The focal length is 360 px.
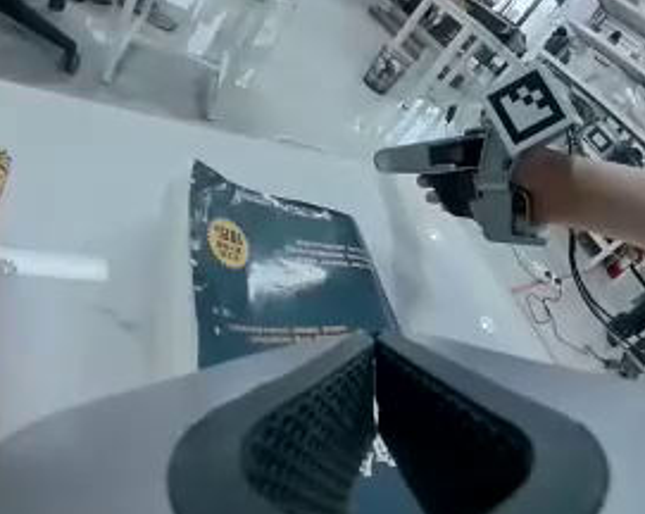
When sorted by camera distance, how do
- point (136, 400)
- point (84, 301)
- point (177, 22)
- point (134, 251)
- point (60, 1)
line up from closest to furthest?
1. point (136, 400)
2. point (84, 301)
3. point (134, 251)
4. point (60, 1)
5. point (177, 22)

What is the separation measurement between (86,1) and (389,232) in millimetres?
1446

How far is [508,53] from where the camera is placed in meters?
1.910

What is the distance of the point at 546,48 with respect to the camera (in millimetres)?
2518

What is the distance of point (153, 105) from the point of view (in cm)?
94.8

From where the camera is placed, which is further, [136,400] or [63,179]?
[63,179]

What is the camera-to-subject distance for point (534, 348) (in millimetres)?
457

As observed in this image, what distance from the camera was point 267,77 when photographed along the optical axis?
1460 millimetres

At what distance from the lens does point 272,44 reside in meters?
1.722

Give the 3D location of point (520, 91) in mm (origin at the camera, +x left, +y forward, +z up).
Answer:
(-167, 251, 133)

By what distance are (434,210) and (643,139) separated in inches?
108.41

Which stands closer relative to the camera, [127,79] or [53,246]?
[53,246]

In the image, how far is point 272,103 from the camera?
52.96 inches

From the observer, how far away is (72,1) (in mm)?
972

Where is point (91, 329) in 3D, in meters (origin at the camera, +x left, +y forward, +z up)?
(0.151, 0.229, -0.054)

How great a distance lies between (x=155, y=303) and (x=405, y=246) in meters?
0.290

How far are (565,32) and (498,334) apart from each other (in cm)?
348.8

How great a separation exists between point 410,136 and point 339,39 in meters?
1.216

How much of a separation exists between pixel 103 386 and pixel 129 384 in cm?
1.6

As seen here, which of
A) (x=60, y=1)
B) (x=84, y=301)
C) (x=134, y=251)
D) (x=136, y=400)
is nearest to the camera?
(x=136, y=400)

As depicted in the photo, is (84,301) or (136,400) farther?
(84,301)

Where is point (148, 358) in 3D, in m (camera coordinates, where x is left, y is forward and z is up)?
(0.115, 0.242, -0.071)

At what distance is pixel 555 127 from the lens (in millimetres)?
243
